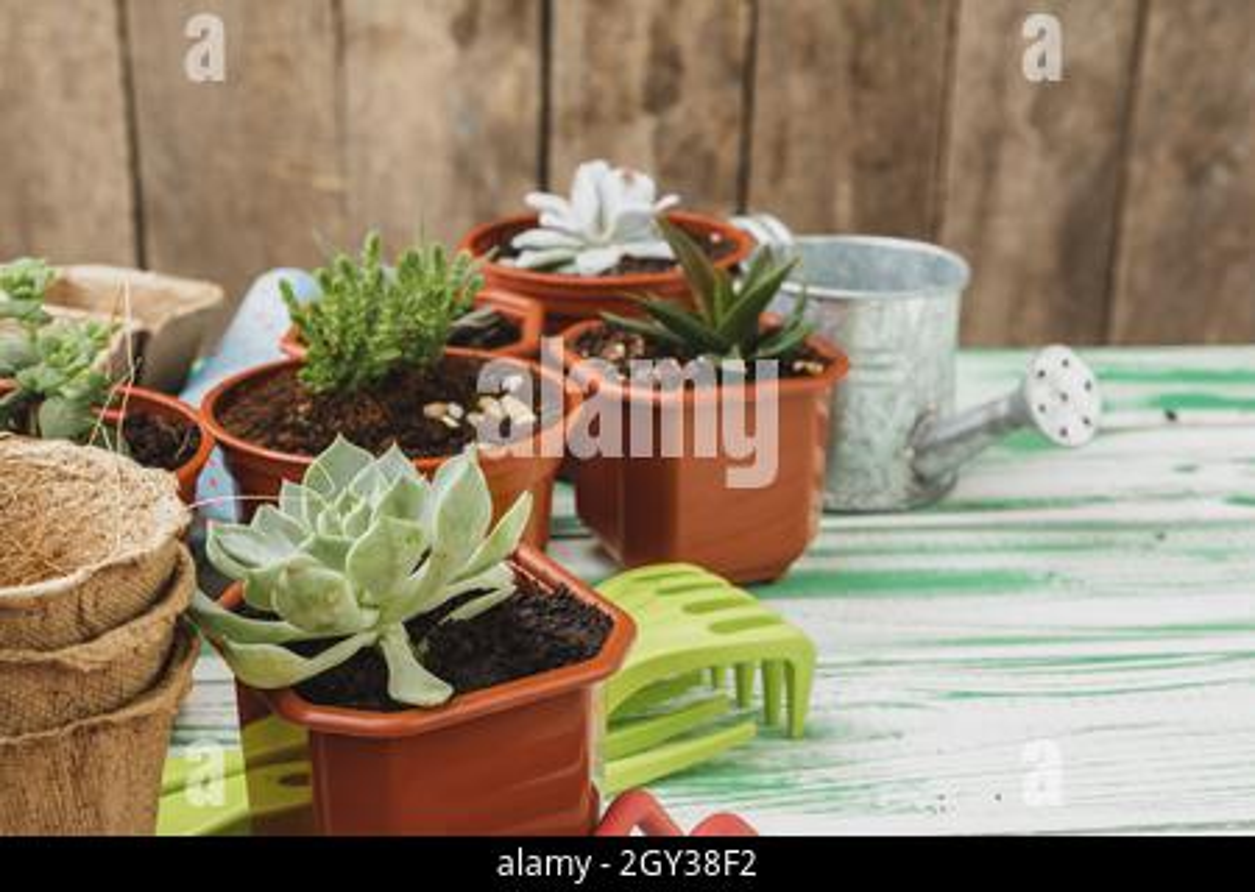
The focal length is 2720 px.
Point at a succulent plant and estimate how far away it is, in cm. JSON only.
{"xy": [361, 567], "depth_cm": 64.6}
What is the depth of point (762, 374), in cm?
88.3
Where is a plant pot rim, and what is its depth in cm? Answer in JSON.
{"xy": [478, 698], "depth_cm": 65.1}
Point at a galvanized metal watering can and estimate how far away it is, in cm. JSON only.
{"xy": [913, 369], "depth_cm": 95.7}
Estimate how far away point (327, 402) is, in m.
0.853
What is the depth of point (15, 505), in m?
0.681
